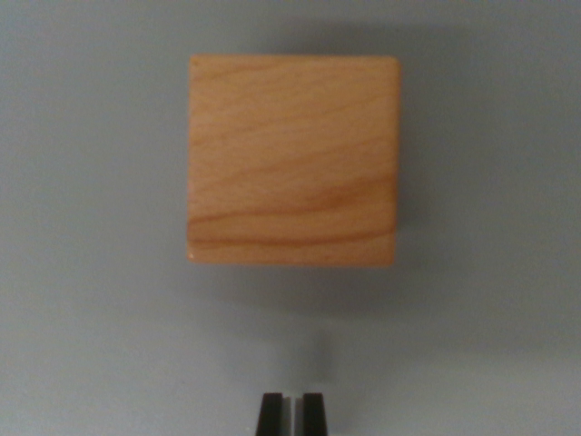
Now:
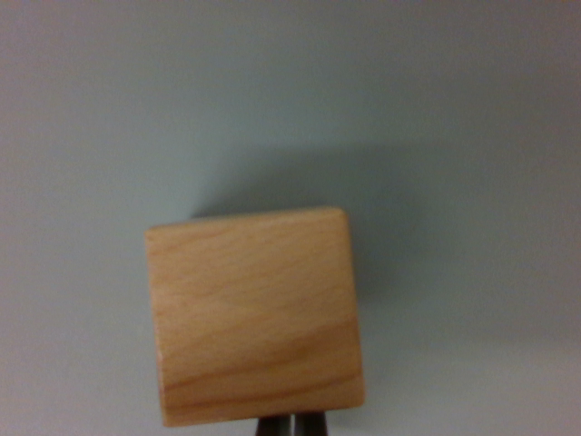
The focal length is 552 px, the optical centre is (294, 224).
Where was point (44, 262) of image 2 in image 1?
[60, 78]
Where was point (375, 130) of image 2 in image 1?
out of view
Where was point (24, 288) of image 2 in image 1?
[40, 104]
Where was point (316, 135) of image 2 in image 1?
out of view
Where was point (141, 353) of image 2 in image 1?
[160, 174]
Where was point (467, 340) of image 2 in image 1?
[494, 159]
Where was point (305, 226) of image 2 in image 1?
moved
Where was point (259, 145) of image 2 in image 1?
out of view
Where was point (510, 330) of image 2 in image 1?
[539, 149]
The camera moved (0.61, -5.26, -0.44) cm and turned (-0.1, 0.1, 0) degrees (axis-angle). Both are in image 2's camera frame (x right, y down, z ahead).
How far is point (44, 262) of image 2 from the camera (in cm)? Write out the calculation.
Same point in image 1: (60, 78)
Lens distortion: small
With the camera's turn undone = (60, 78) rotated by (0.1, -0.1, 0) degrees = (59, 77)
Parallax in y = 77 − 262 = -185 px
Pixels from centre = 77 − 224 = -147 px
Depth = (focal length × move down − pixels from centre × move ahead) ÷ parallax = (552 × (-5.26) − (-147) × (-0.44)) ÷ (-185) = (-2903.52 − 64.68) ÷ (-185) = -2968.2 ÷ (-185) = 16.0 cm
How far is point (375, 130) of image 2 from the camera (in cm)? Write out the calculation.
Same point in image 1: out of view, so can't triangulate
Depth by eye ≈ 16.0 cm
